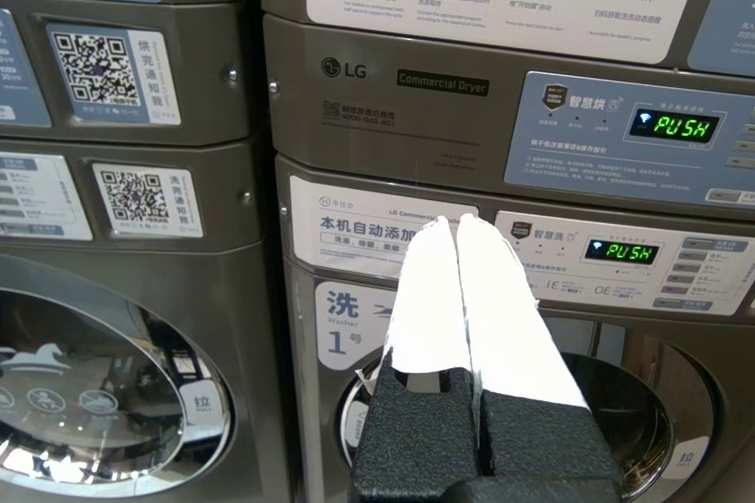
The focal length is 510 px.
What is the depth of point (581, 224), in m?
0.492
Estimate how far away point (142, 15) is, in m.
0.429
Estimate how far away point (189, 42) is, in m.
0.449
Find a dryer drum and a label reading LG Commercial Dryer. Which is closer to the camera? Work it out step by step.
Dryer drum: pixel (646, 388), depth ~ 65.1 cm
Label reading LG Commercial Dryer: pixel (603, 13), depth ~ 37.9 cm
Compare the depths: 37.9 < 65.1
Closer: label reading LG Commercial Dryer
